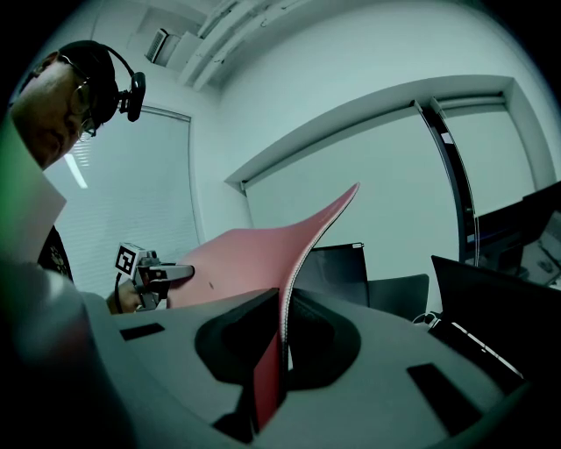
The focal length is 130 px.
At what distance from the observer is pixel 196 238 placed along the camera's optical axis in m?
0.76

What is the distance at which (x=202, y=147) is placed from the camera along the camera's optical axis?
2.822 ft

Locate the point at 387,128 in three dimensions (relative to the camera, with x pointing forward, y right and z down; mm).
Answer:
(476, 528, -484)

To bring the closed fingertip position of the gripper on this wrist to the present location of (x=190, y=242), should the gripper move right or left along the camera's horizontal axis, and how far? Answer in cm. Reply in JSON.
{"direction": "left", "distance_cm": 55.9}

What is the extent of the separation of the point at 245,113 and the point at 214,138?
36.4cm

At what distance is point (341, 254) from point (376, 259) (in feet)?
1.36

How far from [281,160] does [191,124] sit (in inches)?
32.54

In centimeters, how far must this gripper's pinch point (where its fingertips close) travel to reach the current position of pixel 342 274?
33.1

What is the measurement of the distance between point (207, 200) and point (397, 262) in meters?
1.21

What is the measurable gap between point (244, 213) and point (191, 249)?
20.02 inches

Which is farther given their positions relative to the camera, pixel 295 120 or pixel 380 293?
pixel 295 120

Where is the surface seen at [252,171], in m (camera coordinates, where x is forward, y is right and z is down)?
(0.952, -0.223, -0.400)

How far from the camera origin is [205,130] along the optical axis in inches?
35.27

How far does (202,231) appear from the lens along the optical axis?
30.67 inches

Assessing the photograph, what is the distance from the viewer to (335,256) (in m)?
0.37

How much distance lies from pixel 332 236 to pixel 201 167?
100.9 cm

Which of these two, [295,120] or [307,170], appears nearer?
[295,120]

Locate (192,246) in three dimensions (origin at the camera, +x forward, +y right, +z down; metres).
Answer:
(0.723, -0.556, 0.140)

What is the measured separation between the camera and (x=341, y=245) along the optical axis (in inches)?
13.88

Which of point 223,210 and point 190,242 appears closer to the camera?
point 190,242

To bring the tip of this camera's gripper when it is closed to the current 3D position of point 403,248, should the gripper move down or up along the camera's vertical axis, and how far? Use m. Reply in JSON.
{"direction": "down", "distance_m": 0.068}

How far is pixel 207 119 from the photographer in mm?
915

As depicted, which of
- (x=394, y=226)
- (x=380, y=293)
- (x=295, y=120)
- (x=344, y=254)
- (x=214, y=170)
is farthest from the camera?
(x=214, y=170)

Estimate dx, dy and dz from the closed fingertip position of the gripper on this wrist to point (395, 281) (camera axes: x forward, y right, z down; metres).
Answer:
(0.280, 0.435, 0.165)

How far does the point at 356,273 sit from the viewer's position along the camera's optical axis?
337mm

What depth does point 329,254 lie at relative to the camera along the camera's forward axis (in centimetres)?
37.8

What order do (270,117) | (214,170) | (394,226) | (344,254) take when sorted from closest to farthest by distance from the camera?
(344,254), (394,226), (270,117), (214,170)
